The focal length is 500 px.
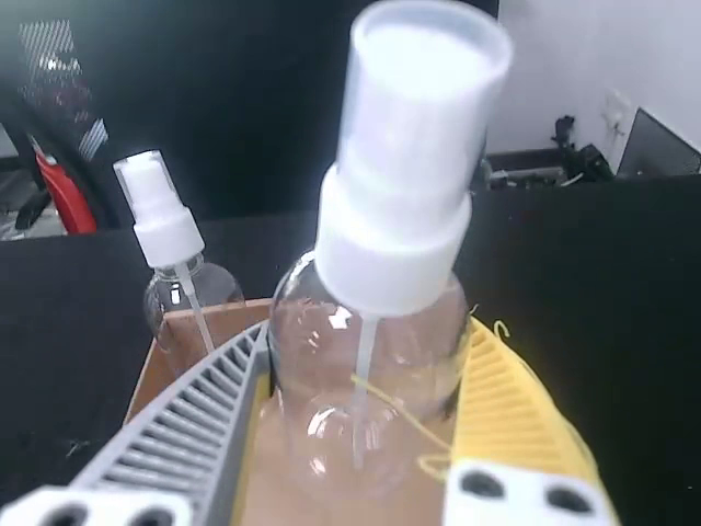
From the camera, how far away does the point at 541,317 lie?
1.029 ft

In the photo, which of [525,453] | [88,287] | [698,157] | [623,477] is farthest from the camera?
[698,157]

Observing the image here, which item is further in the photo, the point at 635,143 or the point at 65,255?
the point at 635,143

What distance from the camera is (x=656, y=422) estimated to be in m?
0.249

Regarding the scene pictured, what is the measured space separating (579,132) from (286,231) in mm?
1421

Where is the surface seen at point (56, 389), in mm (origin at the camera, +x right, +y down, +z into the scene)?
(-173, 82, 308)

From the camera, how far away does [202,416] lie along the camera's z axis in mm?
92

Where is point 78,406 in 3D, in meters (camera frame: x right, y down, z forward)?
(-0.154, 0.089, 0.296)

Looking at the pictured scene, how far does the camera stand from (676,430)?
244mm

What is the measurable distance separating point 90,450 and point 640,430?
285 mm

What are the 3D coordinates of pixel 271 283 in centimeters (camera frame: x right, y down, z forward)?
(-5.0, 2.0, 37.0)

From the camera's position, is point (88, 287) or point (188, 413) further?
point (88, 287)

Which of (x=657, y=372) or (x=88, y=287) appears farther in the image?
(x=88, y=287)

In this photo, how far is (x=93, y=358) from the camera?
326mm

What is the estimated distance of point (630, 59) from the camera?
4.127ft

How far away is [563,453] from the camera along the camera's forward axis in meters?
0.084

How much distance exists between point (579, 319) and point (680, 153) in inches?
39.88

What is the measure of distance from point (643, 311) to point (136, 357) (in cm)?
32.2

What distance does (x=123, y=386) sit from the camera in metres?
0.305

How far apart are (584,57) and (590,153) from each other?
0.916 feet

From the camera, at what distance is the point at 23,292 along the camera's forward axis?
1.293ft

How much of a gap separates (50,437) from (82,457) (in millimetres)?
28

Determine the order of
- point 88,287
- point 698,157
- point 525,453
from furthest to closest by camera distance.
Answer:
point 698,157
point 88,287
point 525,453
